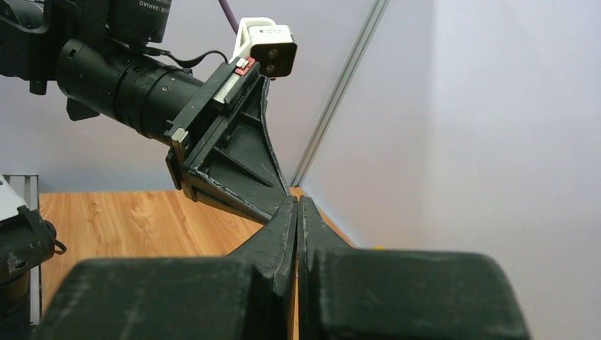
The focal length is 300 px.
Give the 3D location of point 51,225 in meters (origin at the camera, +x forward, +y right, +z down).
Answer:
(0.400, -0.327, 0.076)

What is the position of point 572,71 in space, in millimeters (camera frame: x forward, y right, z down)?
(571, 521, -184)

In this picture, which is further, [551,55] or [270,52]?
[551,55]

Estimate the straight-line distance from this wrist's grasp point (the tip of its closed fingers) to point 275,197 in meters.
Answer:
0.063

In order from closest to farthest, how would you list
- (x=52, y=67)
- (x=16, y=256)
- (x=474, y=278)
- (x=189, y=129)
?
(x=474, y=278), (x=189, y=129), (x=52, y=67), (x=16, y=256)

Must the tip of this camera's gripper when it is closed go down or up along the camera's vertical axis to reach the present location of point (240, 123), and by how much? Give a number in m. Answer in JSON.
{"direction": "up", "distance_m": 0.052}

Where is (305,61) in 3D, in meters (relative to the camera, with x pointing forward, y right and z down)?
(0.857, 0.022, -0.300)

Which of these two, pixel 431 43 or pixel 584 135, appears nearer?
pixel 584 135

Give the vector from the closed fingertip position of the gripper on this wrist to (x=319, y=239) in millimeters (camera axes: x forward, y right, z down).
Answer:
(-58, 13, 3)

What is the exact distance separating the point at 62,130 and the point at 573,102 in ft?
3.292

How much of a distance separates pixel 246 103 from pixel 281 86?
656 millimetres

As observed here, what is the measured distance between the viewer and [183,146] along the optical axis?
0.613 feet

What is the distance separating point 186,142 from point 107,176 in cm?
65.2

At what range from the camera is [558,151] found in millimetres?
582

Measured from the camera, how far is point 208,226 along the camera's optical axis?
71.4cm

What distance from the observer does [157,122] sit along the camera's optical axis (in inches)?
8.46

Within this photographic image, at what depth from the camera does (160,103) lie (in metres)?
0.211

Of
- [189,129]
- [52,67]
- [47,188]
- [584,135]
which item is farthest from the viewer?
[47,188]

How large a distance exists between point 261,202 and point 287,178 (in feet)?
2.878

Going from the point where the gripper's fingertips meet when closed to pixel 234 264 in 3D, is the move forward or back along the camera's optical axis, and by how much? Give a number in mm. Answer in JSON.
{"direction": "back", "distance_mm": 115}

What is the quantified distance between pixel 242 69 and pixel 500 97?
65.5cm

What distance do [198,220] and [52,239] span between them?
0.347 metres

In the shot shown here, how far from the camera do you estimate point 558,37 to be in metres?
0.586

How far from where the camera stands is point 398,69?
0.837m

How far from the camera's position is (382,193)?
2.819 ft

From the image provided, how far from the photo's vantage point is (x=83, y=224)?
579 mm

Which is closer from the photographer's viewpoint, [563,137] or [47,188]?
[563,137]
